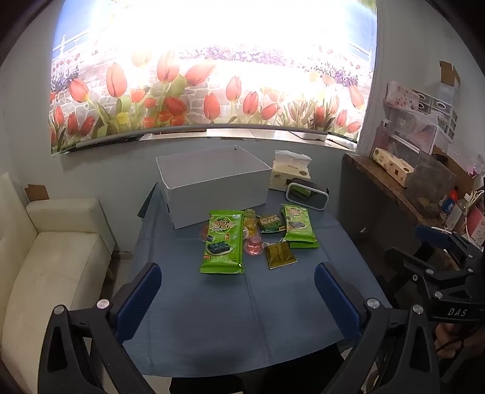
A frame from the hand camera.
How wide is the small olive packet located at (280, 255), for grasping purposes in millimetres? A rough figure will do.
59 mm
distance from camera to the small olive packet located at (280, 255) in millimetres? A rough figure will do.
401 mm
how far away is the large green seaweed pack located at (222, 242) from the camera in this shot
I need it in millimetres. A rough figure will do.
378 mm
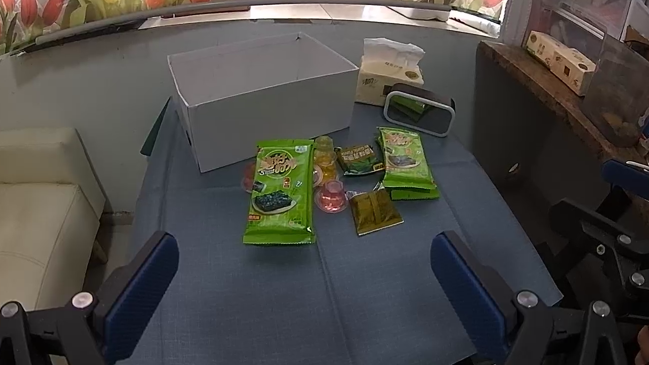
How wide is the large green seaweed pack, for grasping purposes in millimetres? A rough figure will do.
78 mm
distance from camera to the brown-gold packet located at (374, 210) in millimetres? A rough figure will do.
399 mm
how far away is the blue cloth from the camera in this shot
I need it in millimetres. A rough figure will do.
316 mm
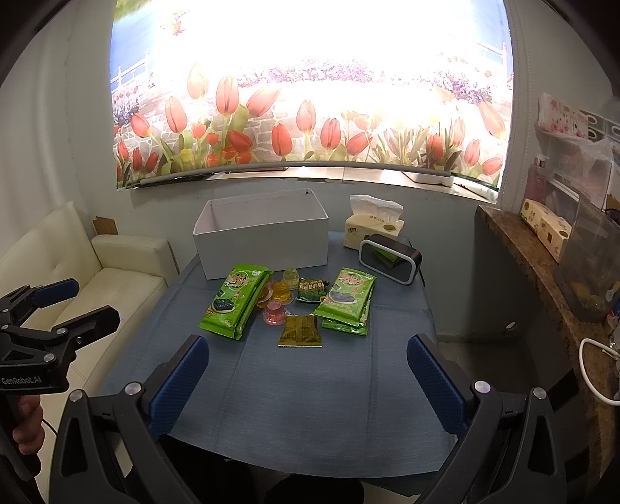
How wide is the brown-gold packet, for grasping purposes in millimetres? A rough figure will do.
59 mm
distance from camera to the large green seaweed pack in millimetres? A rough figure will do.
402 mm
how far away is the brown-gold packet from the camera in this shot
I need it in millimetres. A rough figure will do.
389 mm
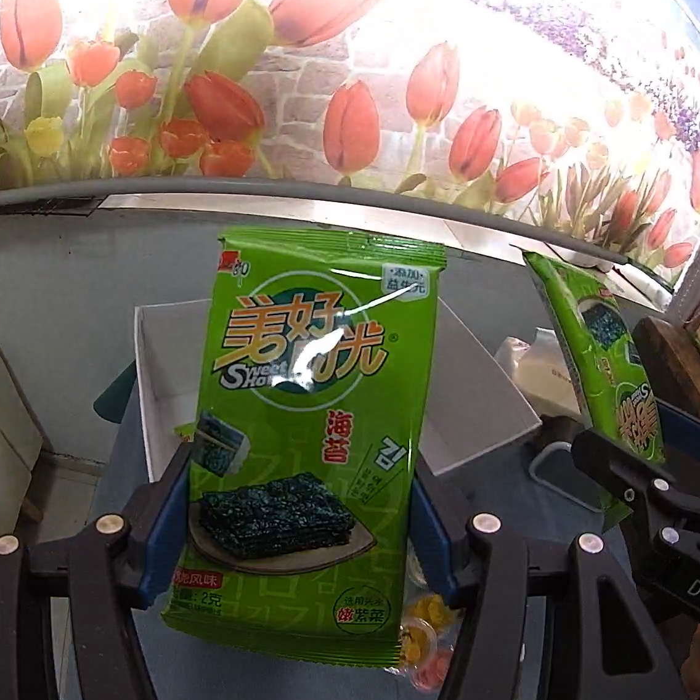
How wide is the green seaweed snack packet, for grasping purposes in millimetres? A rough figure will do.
63 mm
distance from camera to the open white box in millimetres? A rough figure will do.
345 mm
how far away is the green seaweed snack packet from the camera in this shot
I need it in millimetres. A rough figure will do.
105 mm
